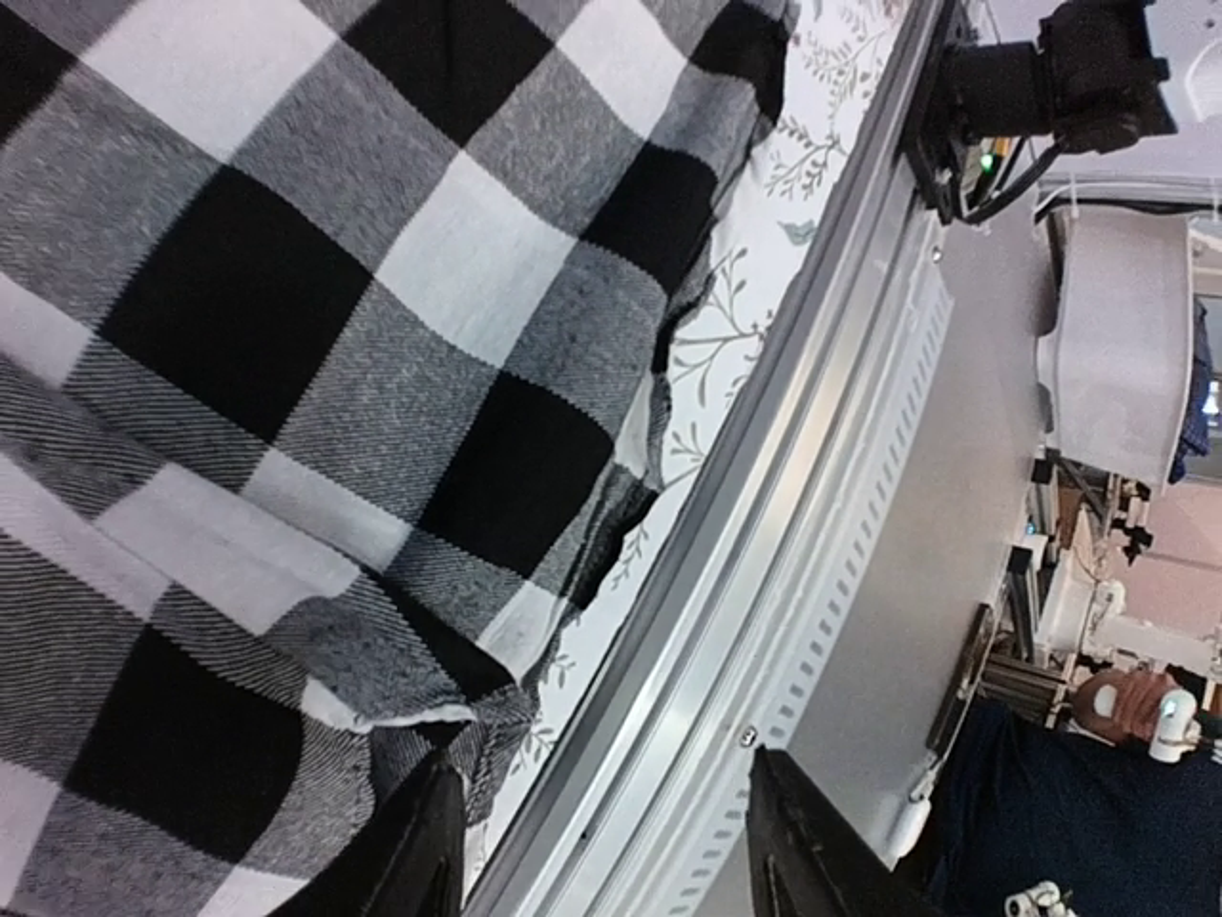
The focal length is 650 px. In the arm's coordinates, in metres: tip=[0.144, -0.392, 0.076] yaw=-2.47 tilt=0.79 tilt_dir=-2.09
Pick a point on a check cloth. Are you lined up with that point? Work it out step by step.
Check cloth: at (354, 266)
Going straight down, the gripper lands at: (462, 677)
Error right in the image ≈ -0.008 m
Error up in the image ≈ 0.083 m
Image right, in the arm's axes = (cos(yaw), sin(yaw)) = (cos(-2.47), sin(-2.47)) = (-0.783, -0.622)
Image up, in the arm's axes = (-sin(yaw), cos(yaw)) = (0.622, -0.783)
Move = error right · image right + error up · image up = -0.008 · (-0.783, -0.622) + 0.083 · (0.622, -0.783) = (0.058, -0.060) m
New position = tip + move = (0.144, -0.392) + (0.058, -0.060) = (0.202, -0.452) m
Length of the move = √(0.058² + (-0.060)²) = 0.083 m
Lined up (within 0.02 m)? 0.083 ≥ 0.02, so no
